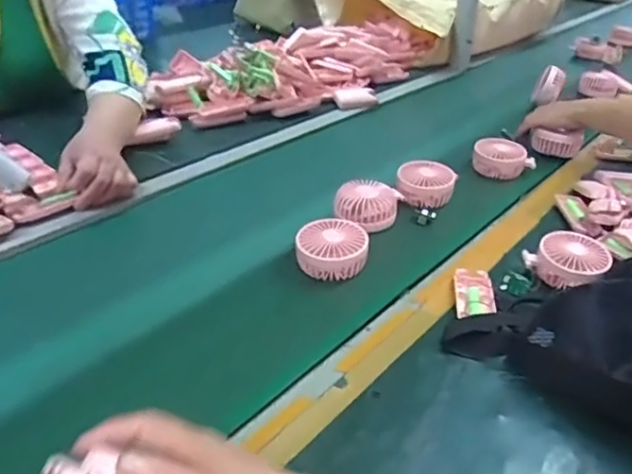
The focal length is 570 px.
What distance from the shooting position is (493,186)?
893mm

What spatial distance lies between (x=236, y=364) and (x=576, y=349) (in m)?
0.380

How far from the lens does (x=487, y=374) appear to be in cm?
56.8

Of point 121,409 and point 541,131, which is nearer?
point 121,409

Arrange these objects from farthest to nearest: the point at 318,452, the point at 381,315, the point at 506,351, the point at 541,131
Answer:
the point at 541,131
the point at 381,315
the point at 506,351
the point at 318,452

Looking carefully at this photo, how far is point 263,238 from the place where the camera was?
0.921 m

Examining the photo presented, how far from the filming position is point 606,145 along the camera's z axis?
0.947 m

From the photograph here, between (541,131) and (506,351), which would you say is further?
(541,131)

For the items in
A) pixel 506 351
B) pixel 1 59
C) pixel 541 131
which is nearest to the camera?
pixel 506 351

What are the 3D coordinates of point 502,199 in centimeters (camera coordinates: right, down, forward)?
(29.7, -6.0, 87.3)

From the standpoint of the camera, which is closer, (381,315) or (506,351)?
(506,351)

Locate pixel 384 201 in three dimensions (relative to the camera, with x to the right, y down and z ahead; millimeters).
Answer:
(97, -49, 785)

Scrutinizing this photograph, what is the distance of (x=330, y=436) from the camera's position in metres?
0.514

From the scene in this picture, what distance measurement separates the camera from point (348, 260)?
0.678 m

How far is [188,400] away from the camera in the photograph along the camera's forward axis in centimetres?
66.4

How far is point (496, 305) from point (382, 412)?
0.650ft

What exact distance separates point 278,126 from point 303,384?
2.003 feet

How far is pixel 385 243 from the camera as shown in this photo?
0.767 metres

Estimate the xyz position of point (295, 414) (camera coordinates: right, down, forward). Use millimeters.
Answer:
(-16, 163, 535)

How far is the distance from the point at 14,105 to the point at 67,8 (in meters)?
0.188

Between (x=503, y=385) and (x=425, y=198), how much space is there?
1.110ft

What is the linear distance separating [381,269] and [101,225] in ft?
1.231

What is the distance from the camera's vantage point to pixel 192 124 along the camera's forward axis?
1056 millimetres
